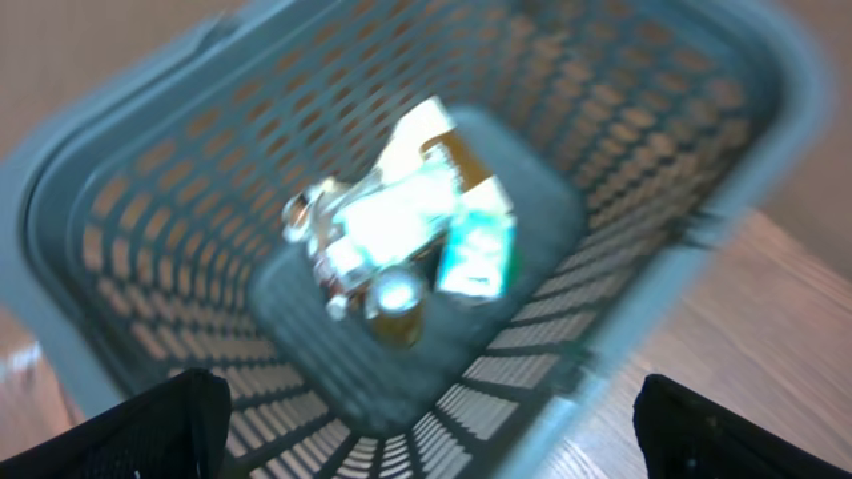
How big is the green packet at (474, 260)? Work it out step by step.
Physical span ≈ 7.5 cm
Opposite edges: (470, 298), (480, 210)
Apparent span = √((480 − 470)² + (298 − 210)²) = 89 px
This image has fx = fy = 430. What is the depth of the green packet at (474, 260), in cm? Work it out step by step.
Depth = focal length × physical span ÷ apparent span = 430 × 7.5 ÷ 89 = 36.2 cm
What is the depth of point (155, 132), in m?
0.26
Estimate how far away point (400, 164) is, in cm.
45.1
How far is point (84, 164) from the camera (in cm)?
24.1
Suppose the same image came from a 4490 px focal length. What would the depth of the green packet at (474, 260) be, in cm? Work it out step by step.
Depth = focal length × physical span ÷ apparent span = 4490 × 7.5 ÷ 89 = 378.4 cm
